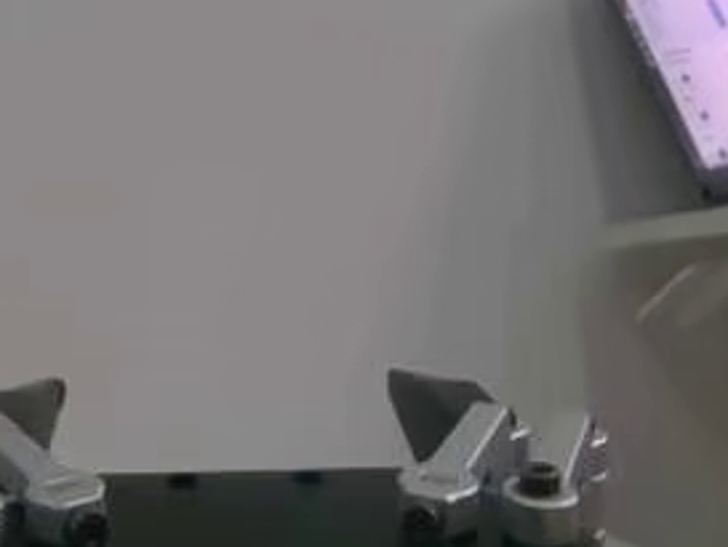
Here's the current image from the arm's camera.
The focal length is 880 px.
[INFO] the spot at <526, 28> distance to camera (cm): 75.6
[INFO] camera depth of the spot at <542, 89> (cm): 75.9
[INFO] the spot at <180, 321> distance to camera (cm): 66.9
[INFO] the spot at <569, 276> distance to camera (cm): 76.3
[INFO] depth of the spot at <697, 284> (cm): 68.3
